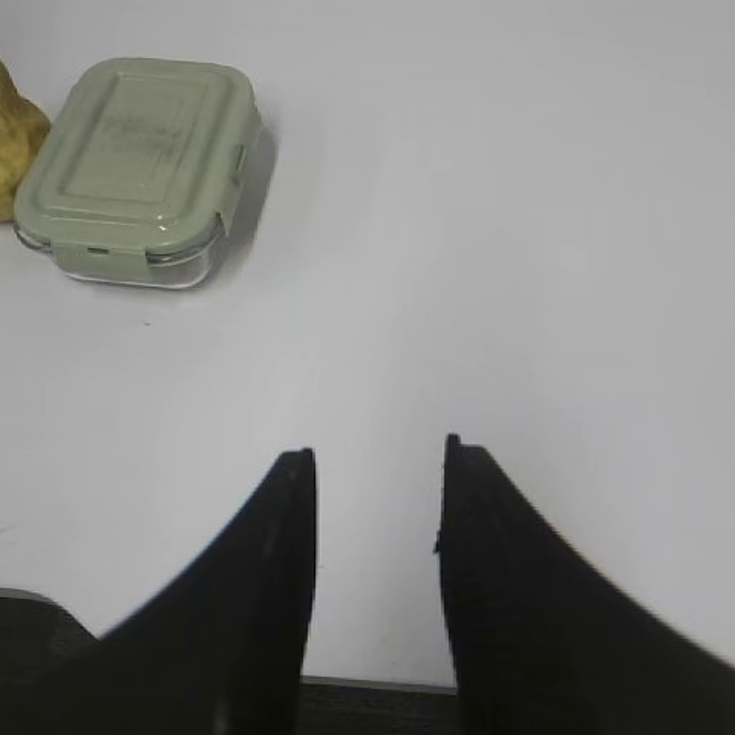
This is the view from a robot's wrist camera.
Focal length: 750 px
The lunch box measures 104 mm across.
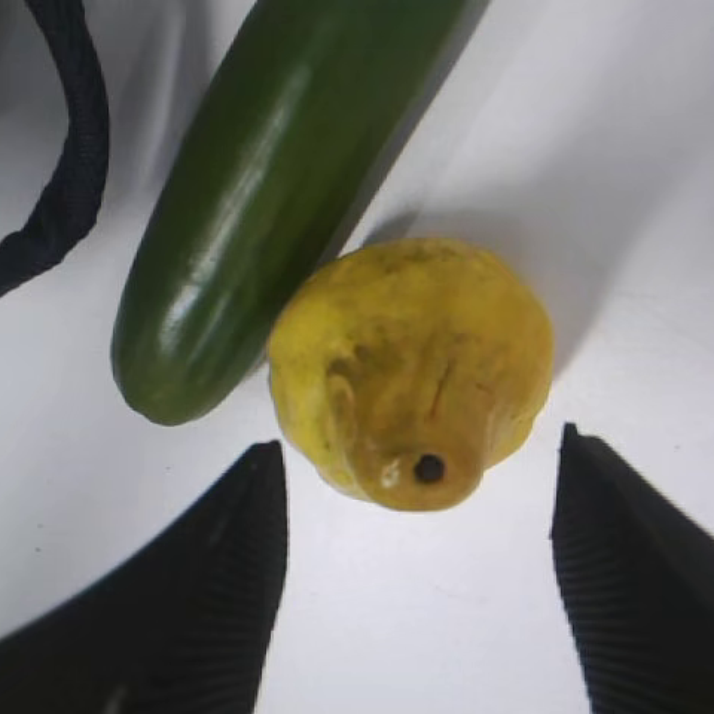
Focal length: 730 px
The pear measures 66 mm across.
